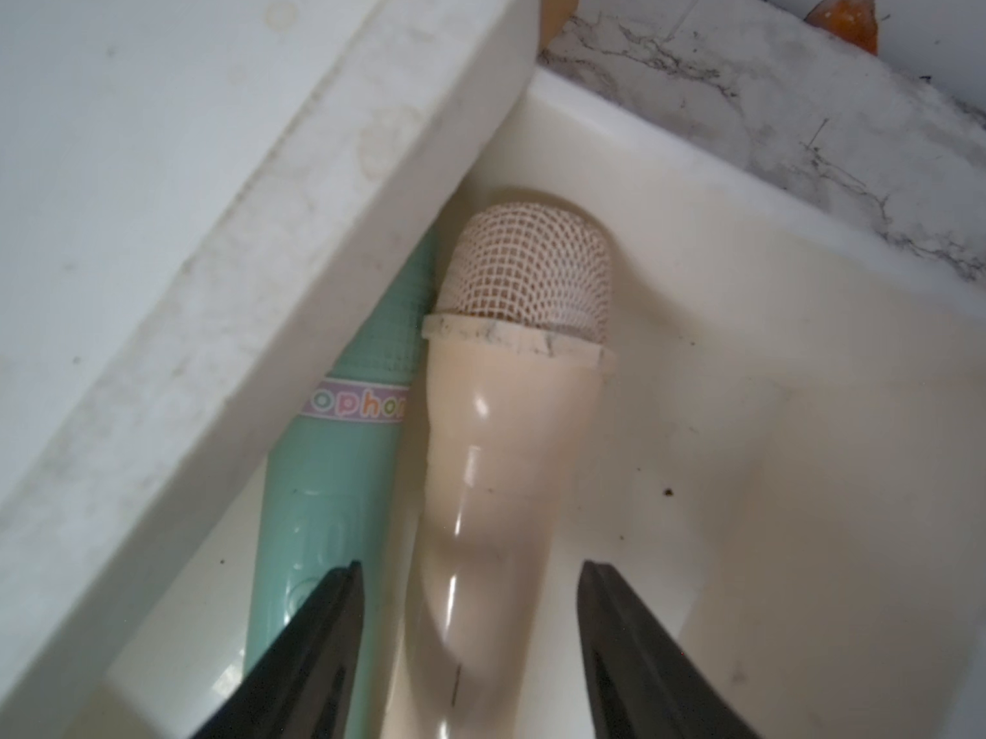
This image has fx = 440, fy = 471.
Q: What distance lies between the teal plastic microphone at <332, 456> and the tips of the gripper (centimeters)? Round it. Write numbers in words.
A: four centimetres
